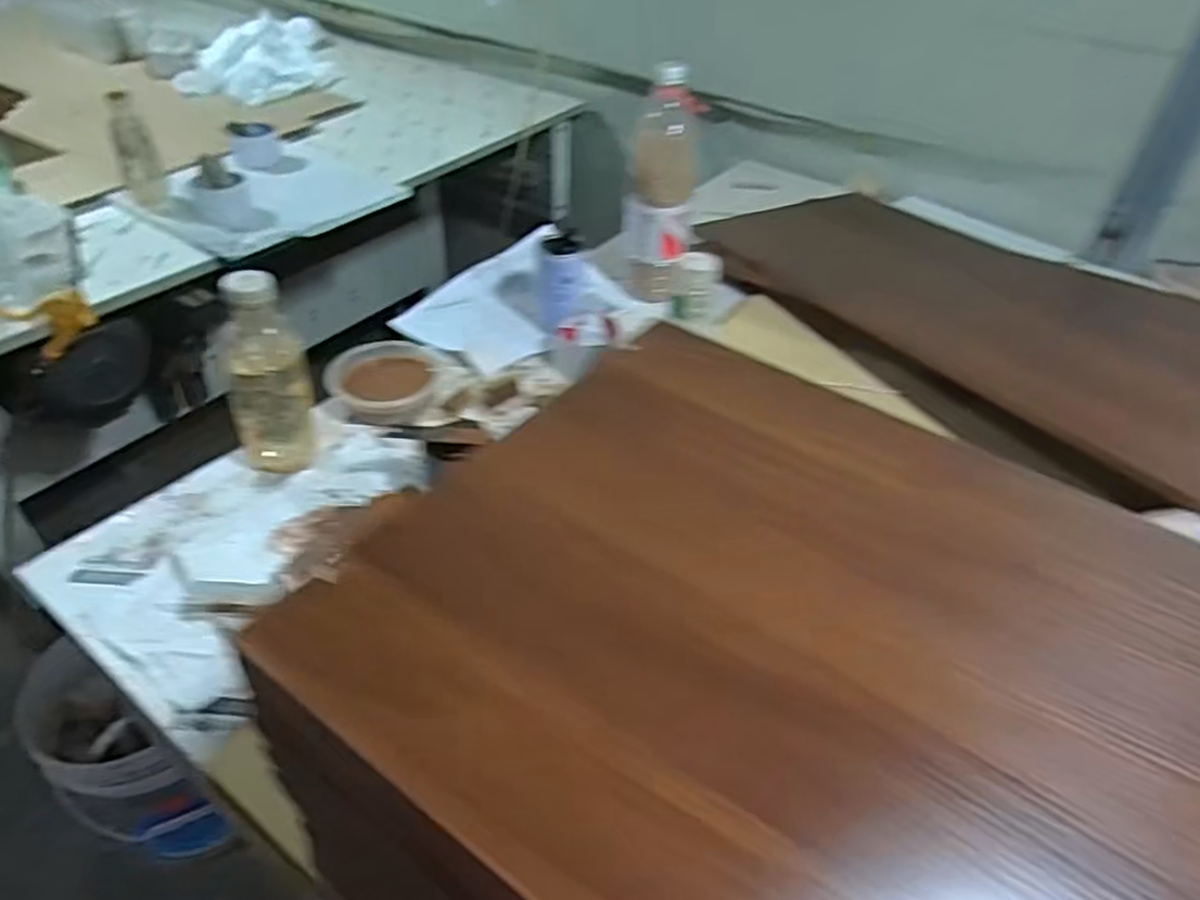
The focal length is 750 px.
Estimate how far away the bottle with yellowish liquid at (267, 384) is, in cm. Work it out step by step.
Edges: (254, 270), (281, 474)
Physical size ≈ 20.1 cm
Apparent size = √((281 - 254)² + (474 - 270)²) = 206 px
Depth = focal length · physical size / apparent size = 750 · 20.1 / 206 = 73.2 cm
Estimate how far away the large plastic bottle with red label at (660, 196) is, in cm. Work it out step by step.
Edges: (676, 61), (648, 301)
Physical size ≈ 32.8 cm
Apparent size = √((676 - 648)² + (301 - 61)²) = 242 px
Depth = focal length · physical size / apparent size = 750 · 32.8 / 242 = 101.7 cm
